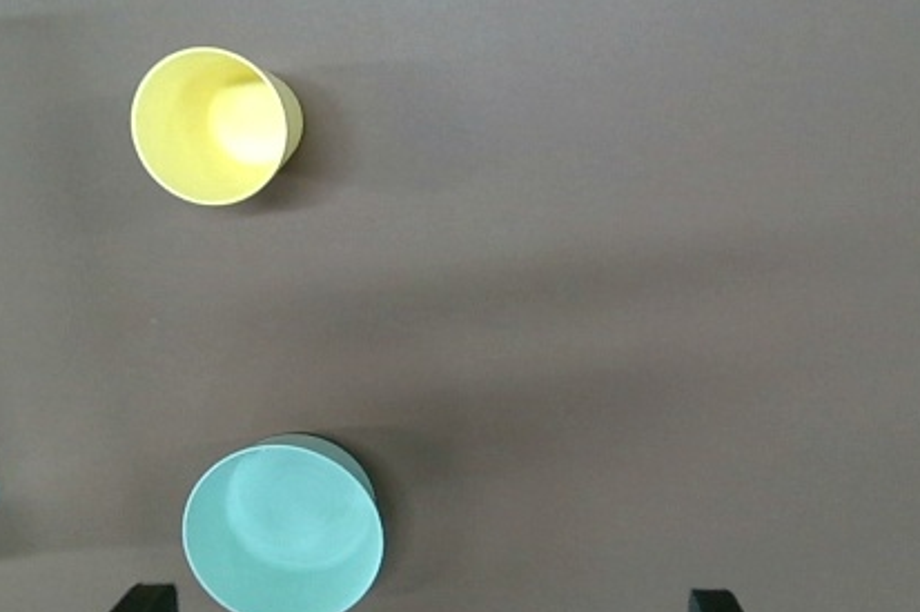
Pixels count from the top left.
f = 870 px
Seen from the camera, to align the gripper with the yellow cup, should I move the gripper right or left?
Answer: left
If the gripper sweeps from the far right of the camera view to the far left, does it pass the yellow cup after or before passing its current position?
Answer: after
Suppose the pale mint-green bowl at [286, 539] and a cup placed at the exact middle of the image trade positions. Which way does the cup travel, left or right?
Answer: left
